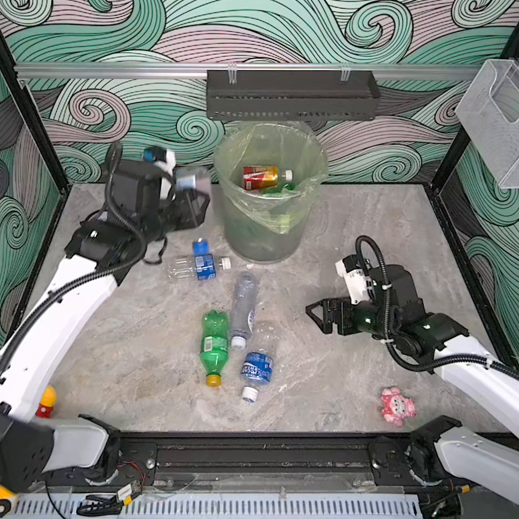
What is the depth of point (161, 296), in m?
0.99
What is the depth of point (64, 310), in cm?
45.2
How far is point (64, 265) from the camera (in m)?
0.49
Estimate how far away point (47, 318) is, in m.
0.45
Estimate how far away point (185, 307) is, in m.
0.97
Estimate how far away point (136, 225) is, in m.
0.54
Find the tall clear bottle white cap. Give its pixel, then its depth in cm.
(248, 290), 98.3 cm
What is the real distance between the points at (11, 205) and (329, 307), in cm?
81.5
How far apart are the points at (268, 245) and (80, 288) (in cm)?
59.7
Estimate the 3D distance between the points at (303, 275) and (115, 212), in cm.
62.1
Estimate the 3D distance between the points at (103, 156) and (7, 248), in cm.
37.5
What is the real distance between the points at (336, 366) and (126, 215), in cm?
60.5
